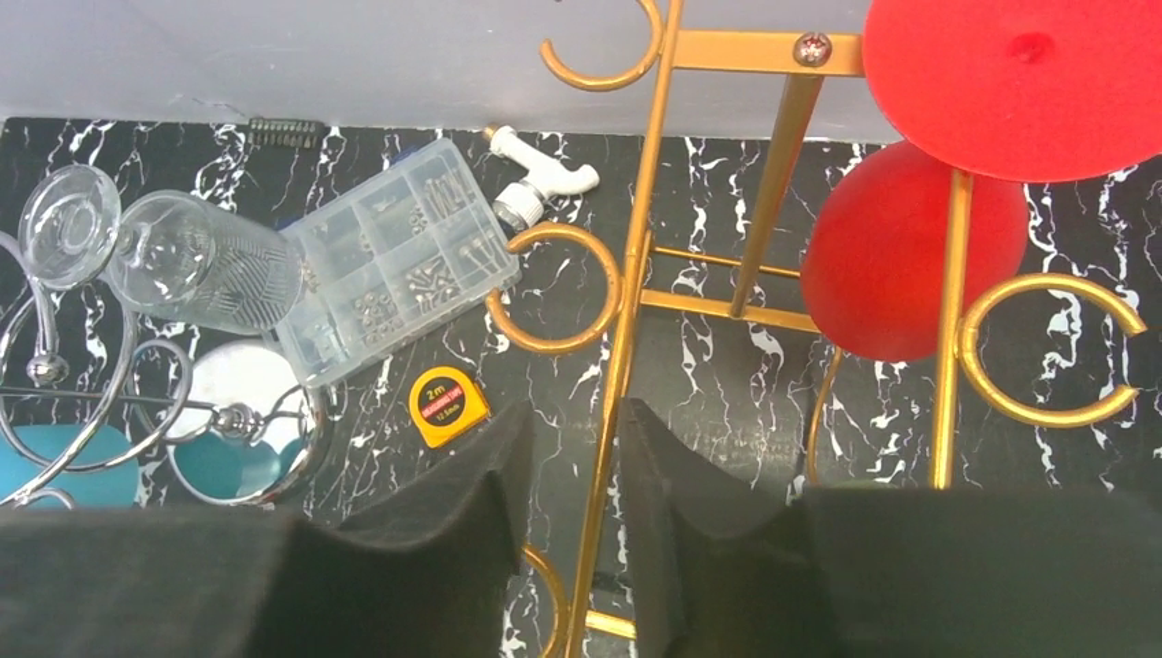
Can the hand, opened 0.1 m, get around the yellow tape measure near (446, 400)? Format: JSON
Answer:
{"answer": true}
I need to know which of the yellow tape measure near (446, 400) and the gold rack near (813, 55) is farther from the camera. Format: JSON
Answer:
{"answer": "yellow tape measure"}
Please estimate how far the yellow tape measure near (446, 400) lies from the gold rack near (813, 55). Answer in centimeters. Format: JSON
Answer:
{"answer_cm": 39}
